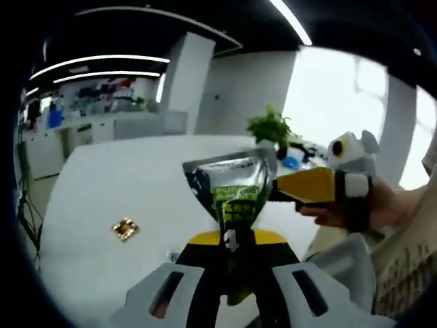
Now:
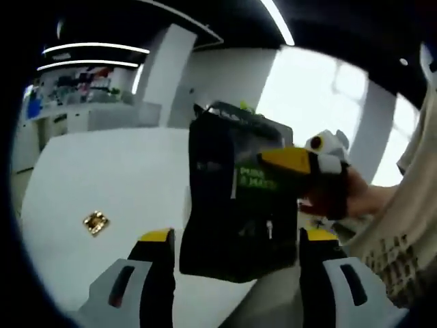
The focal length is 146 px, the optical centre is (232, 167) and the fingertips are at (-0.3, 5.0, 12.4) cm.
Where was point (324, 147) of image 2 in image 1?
[346, 155]
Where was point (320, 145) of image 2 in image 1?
[341, 152]
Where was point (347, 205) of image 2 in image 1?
[371, 219]
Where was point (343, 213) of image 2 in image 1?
[366, 226]
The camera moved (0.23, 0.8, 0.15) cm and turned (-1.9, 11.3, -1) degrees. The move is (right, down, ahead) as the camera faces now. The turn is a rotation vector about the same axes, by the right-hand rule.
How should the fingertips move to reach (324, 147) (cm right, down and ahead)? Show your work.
In image 1: (346, 155)
Lens distortion: too large to triangulate
Depth: about 18.9 cm
Right of the camera: about 14.1 cm
Down from the camera: about -3.1 cm
From the fingertips = (right, down, depth) - fingertips = (14.1, -3.1, 18.9) - (-0.3, 5.0, 12.4) = (14.4, -8.1, 6.5) cm
Between the fingers? no
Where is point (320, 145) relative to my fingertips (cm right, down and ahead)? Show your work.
In image 1: (341, 152)
Lens distortion: too large to triangulate
Depth: about 19.6 cm
Right of the camera: about 13.8 cm
Down from the camera: about -3.5 cm
From the fingertips = (right, down, depth) - fingertips = (13.8, -3.5, 19.6) - (-0.3, 5.0, 12.4) = (14.1, -8.5, 7.2) cm
Between the fingers? no
